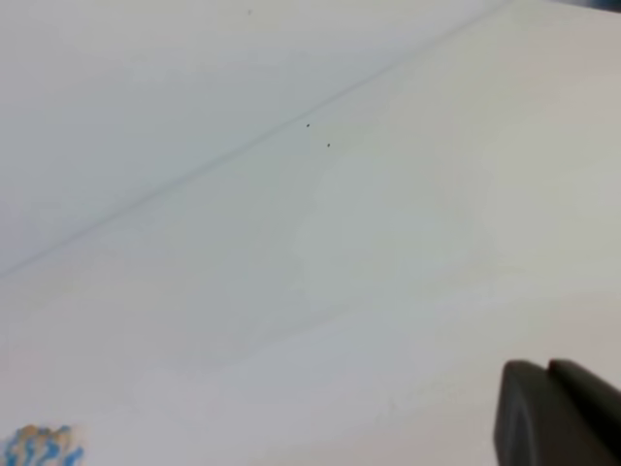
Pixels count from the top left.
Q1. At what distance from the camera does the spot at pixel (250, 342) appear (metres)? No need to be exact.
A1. About 0.38 metres

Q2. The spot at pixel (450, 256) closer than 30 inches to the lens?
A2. Yep

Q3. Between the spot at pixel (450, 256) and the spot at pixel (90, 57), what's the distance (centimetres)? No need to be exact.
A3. About 34 centimetres

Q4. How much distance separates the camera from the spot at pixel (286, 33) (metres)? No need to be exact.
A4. About 0.58 metres

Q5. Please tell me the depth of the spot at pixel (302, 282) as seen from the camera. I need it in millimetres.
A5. About 410 millimetres

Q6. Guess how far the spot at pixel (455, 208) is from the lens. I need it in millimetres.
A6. About 425 millimetres

